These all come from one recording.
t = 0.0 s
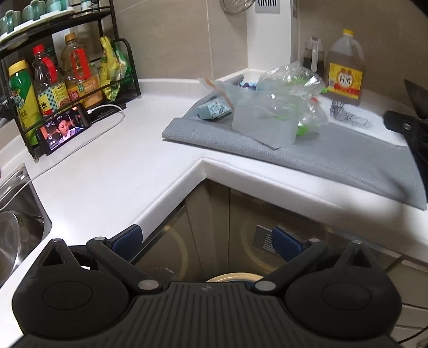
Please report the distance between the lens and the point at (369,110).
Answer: 0.492 meters.
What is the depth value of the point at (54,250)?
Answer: 0.073 meters.
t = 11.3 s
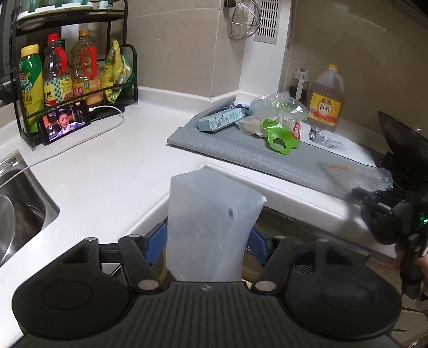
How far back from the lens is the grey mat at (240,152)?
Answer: 0.376 meters.
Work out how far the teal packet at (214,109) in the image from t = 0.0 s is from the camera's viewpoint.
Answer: 0.388 meters.
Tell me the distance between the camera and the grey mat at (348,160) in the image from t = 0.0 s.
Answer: 0.272 meters.
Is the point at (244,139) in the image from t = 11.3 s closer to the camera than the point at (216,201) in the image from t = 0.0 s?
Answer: No.
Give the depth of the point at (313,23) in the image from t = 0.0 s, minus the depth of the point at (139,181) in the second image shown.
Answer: 0.159 meters.
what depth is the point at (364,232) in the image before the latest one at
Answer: 0.215 meters.
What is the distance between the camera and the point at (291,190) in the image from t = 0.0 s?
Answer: 0.259 meters.
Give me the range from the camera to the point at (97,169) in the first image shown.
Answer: 0.332 meters.
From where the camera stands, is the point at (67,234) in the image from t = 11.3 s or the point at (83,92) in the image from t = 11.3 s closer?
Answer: The point at (67,234) in the image from t = 11.3 s.
